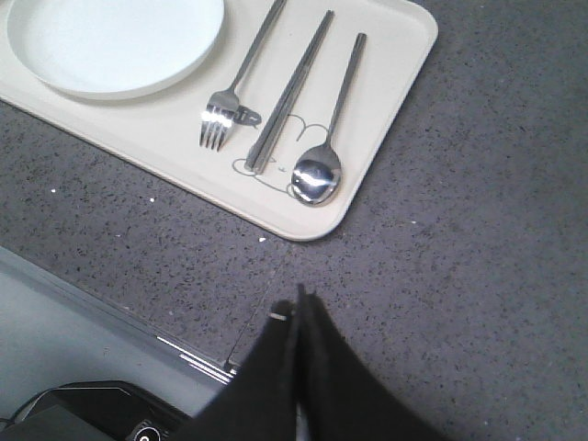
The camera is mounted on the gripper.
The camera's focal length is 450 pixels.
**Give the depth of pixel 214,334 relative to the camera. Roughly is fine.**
approx. 29 centimetres

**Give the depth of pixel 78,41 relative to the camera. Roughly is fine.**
approx. 40 centimetres

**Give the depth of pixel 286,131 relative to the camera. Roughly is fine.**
approx. 37 centimetres

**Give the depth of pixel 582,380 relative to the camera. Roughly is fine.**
approx. 29 centimetres

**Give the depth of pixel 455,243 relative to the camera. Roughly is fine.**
approx. 33 centimetres

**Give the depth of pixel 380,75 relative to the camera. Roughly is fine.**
approx. 40 centimetres

